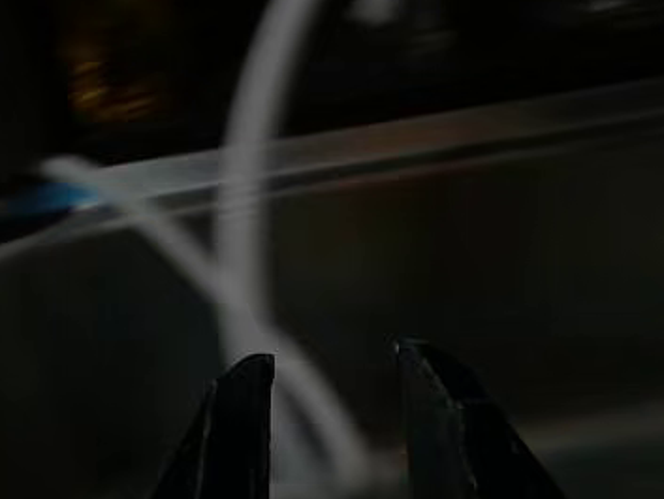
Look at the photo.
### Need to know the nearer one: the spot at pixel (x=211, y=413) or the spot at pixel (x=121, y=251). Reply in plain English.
Of the spot at pixel (x=211, y=413) and the spot at pixel (x=121, y=251), the lower depth value goes to the spot at pixel (x=211, y=413).

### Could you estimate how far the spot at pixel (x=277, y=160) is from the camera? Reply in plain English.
By my estimate, the spot at pixel (x=277, y=160) is 335mm from the camera.

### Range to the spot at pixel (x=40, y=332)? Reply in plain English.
The estimated depth of the spot at pixel (x=40, y=332) from the camera is 327mm.

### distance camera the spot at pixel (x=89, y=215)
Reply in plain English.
The spot at pixel (x=89, y=215) lies at roughly 329mm from the camera.

